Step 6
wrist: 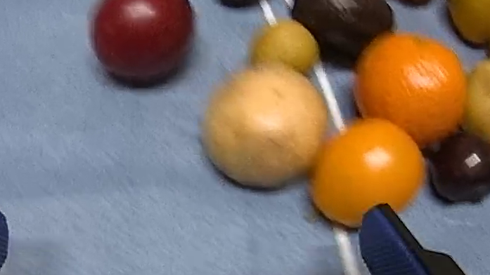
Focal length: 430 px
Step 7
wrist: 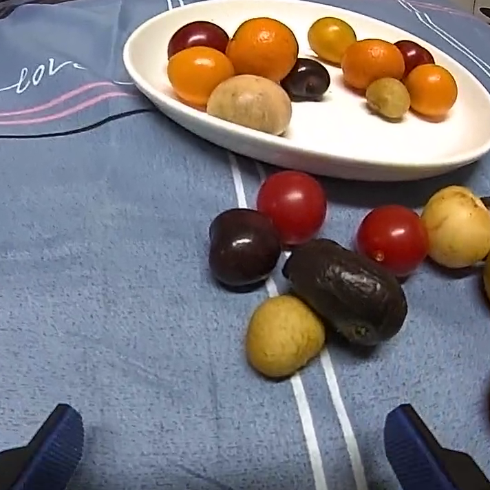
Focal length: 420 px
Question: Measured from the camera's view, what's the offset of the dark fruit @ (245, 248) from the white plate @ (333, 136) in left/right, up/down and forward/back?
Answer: 5.4 centimetres to the left / 7.5 centimetres down / 7.6 centimetres back

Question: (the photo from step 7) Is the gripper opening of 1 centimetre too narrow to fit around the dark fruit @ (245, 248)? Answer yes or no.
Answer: yes

